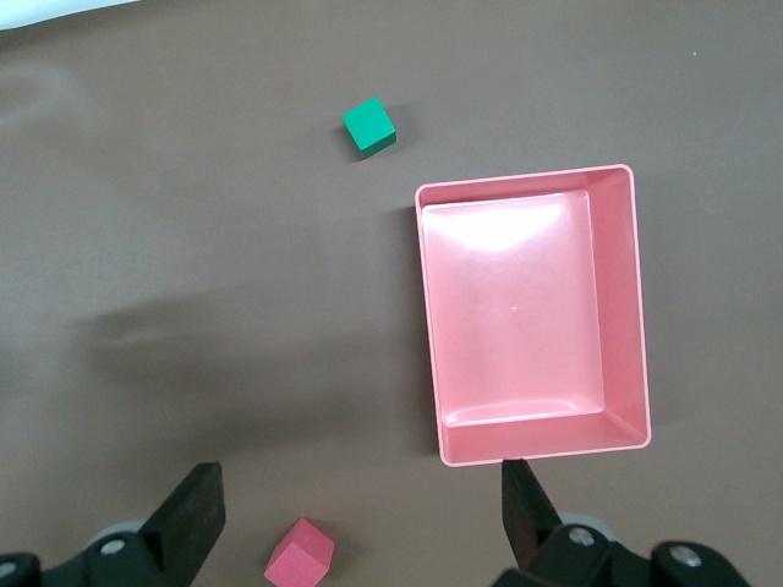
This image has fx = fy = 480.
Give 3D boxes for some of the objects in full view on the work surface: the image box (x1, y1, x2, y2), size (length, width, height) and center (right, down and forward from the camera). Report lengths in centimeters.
1. green cube: [343, 97, 396, 158]; [5.4, 4.9, 4.6]; [-2.6, -20.3, 58.8] cm
2. pink plastic bin: [416, 165, 651, 466]; [32.6, 24.2, 8.5]; [16.7, 2.5, 58.0] cm

